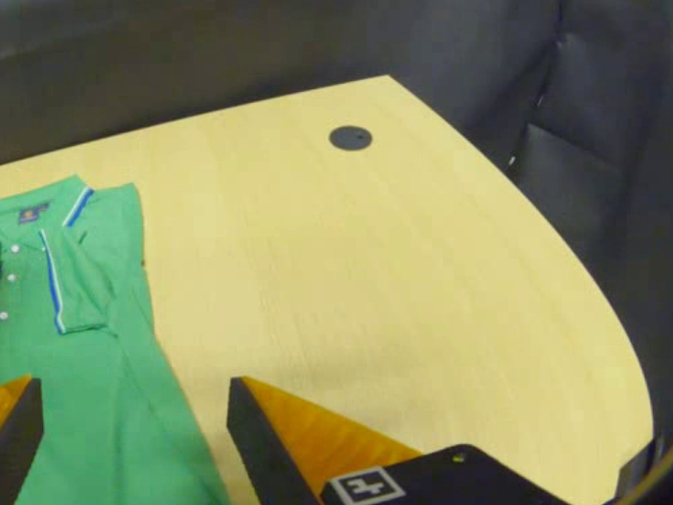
The camera is separated from the shirt at pixel column 102, row 454 by 255 millimetres.
The vector from pixel column 179, row 195 to the shirt at pixel column 102, row 454 has a length of 324 millimetres.
Pixel column 164, row 8 lies at roughly 426 millimetres from the camera.
The camera is separated from pixel column 179, row 195 by 460 millimetres.
